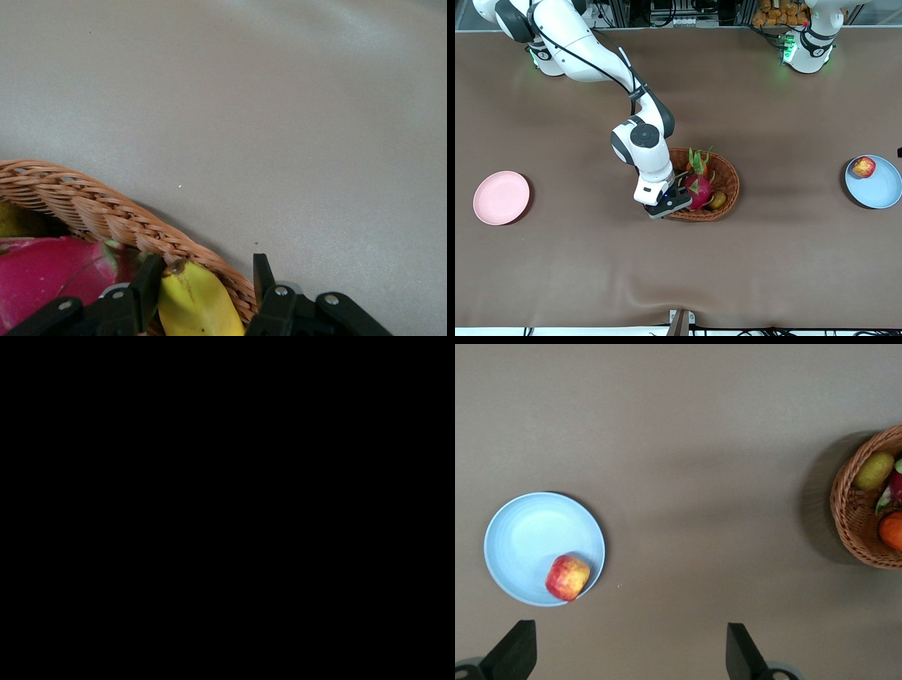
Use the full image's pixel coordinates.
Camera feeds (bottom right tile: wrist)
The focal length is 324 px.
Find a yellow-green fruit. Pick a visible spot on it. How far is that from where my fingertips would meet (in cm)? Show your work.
Where the fingertips would meet: pixel (632, 641), depth ≈ 16.4 cm
Yellow-green fruit: pixel (875, 470), depth ≈ 51.3 cm
Ahead = object depth - fingertip depth = 51.3 - 16.4 = 34.9 cm
Right of the fingertips ≈ 36.9 cm
Down from the fingertips ≈ -14.1 cm
Distance = sqrt(ahead^2 + right^2 + down^2) = sqrt(34.9^2 + 36.9^2 + (-14.1)^2) = 52.7 cm
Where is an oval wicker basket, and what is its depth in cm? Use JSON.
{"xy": [850, 507], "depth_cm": 57.7}
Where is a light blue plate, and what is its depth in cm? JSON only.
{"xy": [526, 536], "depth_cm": 55.0}
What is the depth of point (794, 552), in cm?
60.4
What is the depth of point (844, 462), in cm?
57.6
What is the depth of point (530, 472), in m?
0.535
